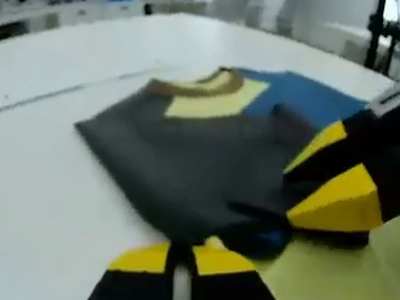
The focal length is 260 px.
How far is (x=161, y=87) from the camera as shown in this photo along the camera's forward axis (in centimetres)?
27.5

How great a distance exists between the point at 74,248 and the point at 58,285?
0.93 inches

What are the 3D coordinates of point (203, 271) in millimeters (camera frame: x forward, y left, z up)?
(88, -2, -45)

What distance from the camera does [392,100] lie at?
0.414 ft

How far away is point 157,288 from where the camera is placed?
0.247 feet

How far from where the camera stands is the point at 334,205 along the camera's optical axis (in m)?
0.105

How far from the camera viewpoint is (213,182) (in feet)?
0.513

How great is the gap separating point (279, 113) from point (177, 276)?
0.616ft

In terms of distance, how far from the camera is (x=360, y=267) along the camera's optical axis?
0.114 metres

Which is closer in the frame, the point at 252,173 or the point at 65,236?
the point at 65,236

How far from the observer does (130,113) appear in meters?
0.230

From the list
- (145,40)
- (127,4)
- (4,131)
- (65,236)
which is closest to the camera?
(65,236)

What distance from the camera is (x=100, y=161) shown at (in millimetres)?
176

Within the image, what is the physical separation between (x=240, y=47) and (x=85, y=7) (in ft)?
6.173

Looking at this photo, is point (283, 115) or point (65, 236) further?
point (283, 115)

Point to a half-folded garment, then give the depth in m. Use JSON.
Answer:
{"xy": [181, 149], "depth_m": 0.187}

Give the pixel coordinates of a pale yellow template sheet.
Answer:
(387,276)

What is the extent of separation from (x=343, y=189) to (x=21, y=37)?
872mm

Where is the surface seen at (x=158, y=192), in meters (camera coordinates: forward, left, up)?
(0.142, 0.023, -0.024)
